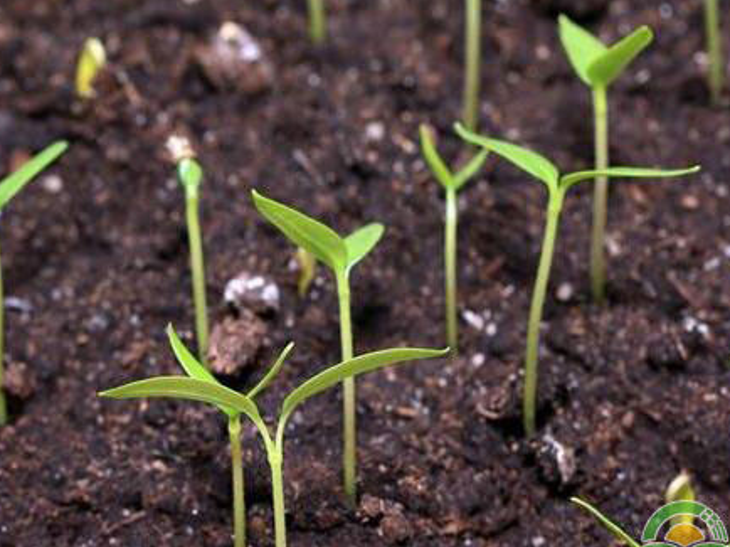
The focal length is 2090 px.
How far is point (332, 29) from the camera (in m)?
0.513
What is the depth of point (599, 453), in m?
0.426
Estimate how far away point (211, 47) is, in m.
0.498
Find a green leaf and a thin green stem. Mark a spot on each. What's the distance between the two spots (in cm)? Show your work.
Green leaf: at (623, 174), depth ≈ 38.1 cm
Thin green stem: at (537, 308), depth ≈ 41.3 cm
Gap in the image plane ≈ 2.9 cm
Depth gap = 41.3 − 38.1 = 3.2 cm
Distance = √(gap in the image plane² + depth gap²) = √(2.9² + 3.2²) = 4.3 cm
